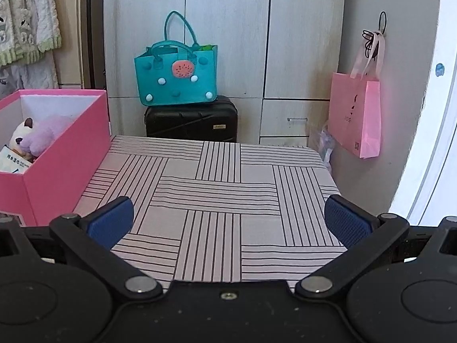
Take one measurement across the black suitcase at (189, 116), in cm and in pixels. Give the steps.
Actual span ≈ 35.0 cm
Edges: (145, 115), (237, 119)
Span in pixels = √((237 − 145)² + (119 − 115)²) = 92 px
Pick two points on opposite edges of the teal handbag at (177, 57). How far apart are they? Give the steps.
Actual span ≈ 30.2 cm
Edges: (134, 60), (217, 55)
Span in pixels = √((217 − 134)² + (60 − 55)²) = 83 px
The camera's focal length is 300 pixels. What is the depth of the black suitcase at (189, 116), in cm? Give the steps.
Distance = focal length × actual span ÷ span in pixels = 300 × 35.0 ÷ 92 = 114.1 cm
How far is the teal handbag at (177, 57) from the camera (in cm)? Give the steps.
Distance = focal length × actual span ÷ span in pixels = 300 × 30.2 ÷ 83 = 109.2 cm
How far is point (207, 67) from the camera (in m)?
1.077
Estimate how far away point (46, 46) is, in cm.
107.6
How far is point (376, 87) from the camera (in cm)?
86.4
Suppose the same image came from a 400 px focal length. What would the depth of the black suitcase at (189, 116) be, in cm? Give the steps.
Distance = focal length × actual span ÷ span in pixels = 400 × 35.0 ÷ 92 = 152.2 cm
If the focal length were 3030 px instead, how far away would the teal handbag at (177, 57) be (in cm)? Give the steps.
Distance = focal length × actual span ÷ span in pixels = 3030 × 30.2 ÷ 83 = 1102.5 cm
